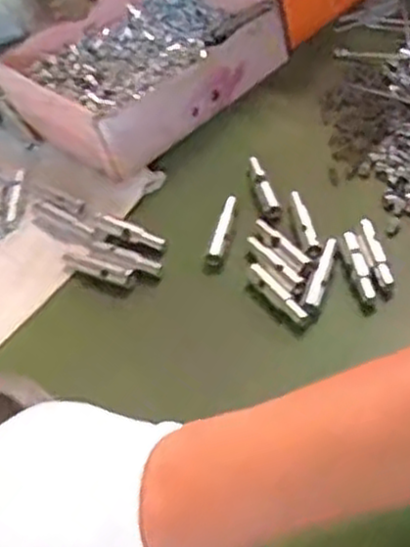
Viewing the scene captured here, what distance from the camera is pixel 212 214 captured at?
496 mm

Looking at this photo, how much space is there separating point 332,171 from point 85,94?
199mm

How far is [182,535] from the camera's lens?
0.932 ft

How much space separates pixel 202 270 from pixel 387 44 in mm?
247

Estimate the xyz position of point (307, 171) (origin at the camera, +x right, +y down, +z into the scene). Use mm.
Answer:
(70, -69, 501)

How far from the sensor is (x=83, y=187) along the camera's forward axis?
1.769ft

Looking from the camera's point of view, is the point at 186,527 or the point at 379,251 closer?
the point at 186,527

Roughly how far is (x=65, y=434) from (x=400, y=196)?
266 mm

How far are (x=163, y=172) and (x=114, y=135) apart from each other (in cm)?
4.9

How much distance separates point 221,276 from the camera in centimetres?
46.5

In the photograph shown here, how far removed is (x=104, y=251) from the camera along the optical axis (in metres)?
0.49

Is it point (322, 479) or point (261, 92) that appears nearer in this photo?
point (322, 479)

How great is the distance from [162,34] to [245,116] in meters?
0.11

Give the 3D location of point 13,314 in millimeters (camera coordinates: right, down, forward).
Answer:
(-114, 24, 480)

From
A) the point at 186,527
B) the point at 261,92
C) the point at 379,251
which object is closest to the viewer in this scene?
the point at 186,527

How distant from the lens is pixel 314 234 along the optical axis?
1.512 feet

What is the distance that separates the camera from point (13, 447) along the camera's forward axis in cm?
31.1

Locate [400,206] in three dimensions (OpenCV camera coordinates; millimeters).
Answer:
(125, -43, 469)

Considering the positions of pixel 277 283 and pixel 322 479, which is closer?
pixel 322 479

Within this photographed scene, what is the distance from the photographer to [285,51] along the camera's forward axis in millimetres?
572

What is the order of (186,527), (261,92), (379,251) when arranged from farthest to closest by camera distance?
(261,92) > (379,251) > (186,527)

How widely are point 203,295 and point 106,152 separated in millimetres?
123

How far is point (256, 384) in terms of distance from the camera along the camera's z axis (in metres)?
0.42
